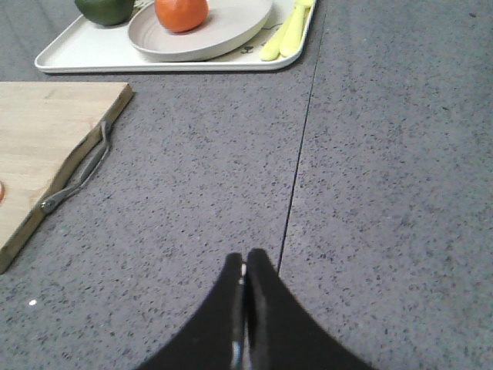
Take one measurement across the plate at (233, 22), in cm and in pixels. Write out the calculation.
Real size ~ 18.3 cm
Edge pixels: (128, 34), (261, 27)
Size in pixels = sqrt((261 - 128)**2 + (34 - 27)**2) = 133 px
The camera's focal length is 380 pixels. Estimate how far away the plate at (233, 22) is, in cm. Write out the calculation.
Depth = focal length * real size / size in pixels = 380 * 18.3 / 133 = 52.3 cm
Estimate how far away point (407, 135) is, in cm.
33.5
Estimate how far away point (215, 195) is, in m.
0.327
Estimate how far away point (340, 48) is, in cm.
44.6
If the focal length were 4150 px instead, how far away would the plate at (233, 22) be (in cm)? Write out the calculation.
Depth = focal length * real size / size in pixels = 4150 * 18.3 / 133 = 571.0 cm
